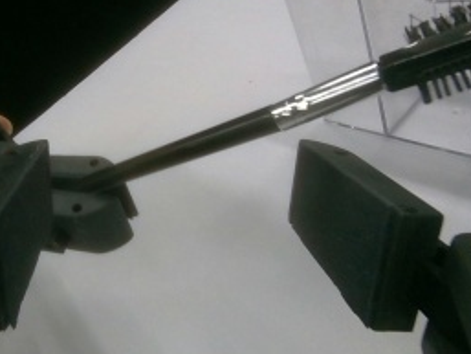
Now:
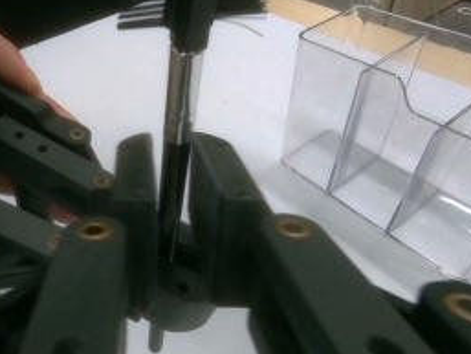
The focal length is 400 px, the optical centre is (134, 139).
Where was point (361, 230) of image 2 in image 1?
[444, 164]
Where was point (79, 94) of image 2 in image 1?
[108, 127]
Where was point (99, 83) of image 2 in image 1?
[124, 110]
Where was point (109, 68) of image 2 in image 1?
[131, 93]
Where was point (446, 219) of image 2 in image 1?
out of view
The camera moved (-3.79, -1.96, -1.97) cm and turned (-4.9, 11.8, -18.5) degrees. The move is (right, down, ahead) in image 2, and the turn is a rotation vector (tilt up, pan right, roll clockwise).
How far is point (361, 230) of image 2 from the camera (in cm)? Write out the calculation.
Match in image 1: (444, 164)
Lens distortion: small
Without the rotation = (444, 164) rotated by (4.9, -11.8, 18.5) degrees = (313, 202)
Disparity in x = 313 - 361 = -48 px
Pixels from centre = 313 - 134 = 179 px
Depth = (focal length * move right - pixels from centre * move ahead) / disparity = (400 * (-3.79) - 179 * (-1.97)) / (-48) = (-1516 - (-352.63)) / (-48) = -1163.37 / (-48) = 24.2 cm
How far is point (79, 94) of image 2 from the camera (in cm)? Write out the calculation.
Match in image 1: (108, 127)
Lens distortion: small
Without the rotation = (108, 127) rotated by (4.9, -11.8, 18.5) degrees = (35, 70)
Disparity in x = 35 - 79 = -44 px
Pixels from centre = 35 - 134 = -99 px
Depth = (focal length * move right - pixels from centre * move ahead) / disparity = (400 * (-3.79) - (-99) * (-1.97)) / (-44) = (-1516 - 195.03) / (-44) = -1711.03 / (-44) = 38.9 cm
